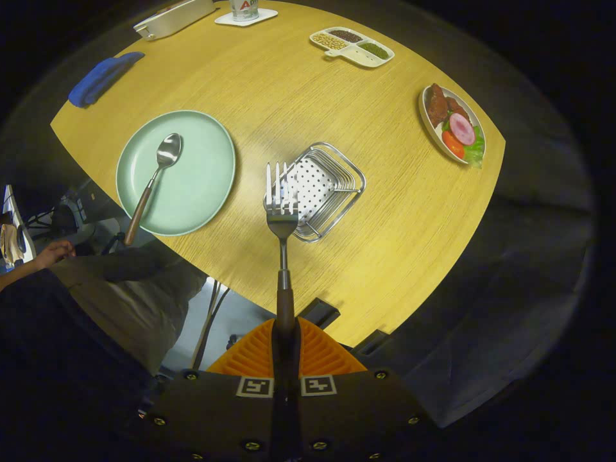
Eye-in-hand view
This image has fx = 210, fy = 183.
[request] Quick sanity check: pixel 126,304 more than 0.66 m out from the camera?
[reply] No
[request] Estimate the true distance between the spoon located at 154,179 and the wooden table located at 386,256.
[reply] The spoon located at 154,179 and the wooden table located at 386,256 are 0.396 m apart.
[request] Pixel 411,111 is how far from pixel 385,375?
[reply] The distance of pixel 385,375 from pixel 411,111 is about 0.418 m.
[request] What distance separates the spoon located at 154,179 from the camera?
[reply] Seen from the camera, the spoon located at 154,179 lies at a depth of 0.241 m.
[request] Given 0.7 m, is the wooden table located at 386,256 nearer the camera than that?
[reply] Yes
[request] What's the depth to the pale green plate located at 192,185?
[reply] From the lens, the pale green plate located at 192,185 is about 0.270 m away.
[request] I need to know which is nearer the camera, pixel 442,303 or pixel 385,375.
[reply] Between pixel 385,375 and pixel 442,303, the nearer to the camera turns out to be pixel 385,375.
